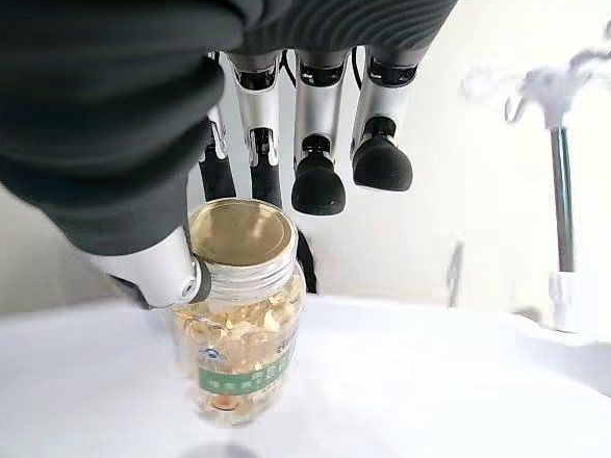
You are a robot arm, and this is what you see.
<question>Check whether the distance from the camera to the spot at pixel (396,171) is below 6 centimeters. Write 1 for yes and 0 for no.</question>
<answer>0</answer>
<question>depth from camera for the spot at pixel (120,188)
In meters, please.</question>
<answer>About 0.045 meters from the camera.</answer>
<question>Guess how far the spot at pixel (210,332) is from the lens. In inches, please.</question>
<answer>I'd say 3.7 inches.</answer>
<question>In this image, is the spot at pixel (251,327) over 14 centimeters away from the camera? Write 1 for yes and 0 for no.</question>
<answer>0</answer>
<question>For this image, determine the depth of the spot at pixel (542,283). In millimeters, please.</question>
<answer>The depth is 551 millimeters.</answer>
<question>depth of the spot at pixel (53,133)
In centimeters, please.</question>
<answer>It's 3.7 centimeters away.</answer>
